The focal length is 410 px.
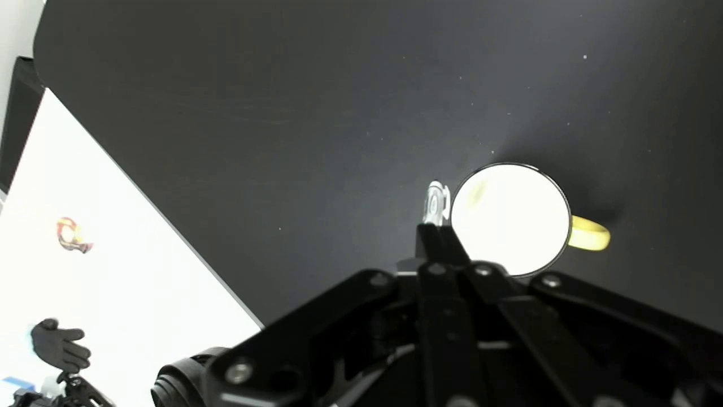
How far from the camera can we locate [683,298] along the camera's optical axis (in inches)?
14.70

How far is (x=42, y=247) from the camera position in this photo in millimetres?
777

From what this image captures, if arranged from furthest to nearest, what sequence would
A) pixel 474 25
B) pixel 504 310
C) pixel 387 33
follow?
pixel 387 33 → pixel 474 25 → pixel 504 310

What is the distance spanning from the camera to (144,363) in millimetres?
705

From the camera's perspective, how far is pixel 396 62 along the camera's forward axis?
448 millimetres

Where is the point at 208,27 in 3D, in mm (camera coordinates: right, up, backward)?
(-204, 234, -543)

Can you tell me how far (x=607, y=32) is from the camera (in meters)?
0.367

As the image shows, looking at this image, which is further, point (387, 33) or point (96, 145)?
point (96, 145)

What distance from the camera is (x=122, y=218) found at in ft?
2.197

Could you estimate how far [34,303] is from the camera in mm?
816

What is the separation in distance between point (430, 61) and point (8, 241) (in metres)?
0.895

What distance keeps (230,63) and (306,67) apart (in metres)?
0.116

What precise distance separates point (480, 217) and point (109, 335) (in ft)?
2.241

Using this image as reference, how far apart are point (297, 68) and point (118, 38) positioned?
0.314 meters

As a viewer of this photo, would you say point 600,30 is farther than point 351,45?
No

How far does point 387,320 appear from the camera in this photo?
12.1 cm

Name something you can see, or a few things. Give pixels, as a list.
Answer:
- pen [434,204]

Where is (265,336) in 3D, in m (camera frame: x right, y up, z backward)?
(-0.023, -0.030, -0.096)
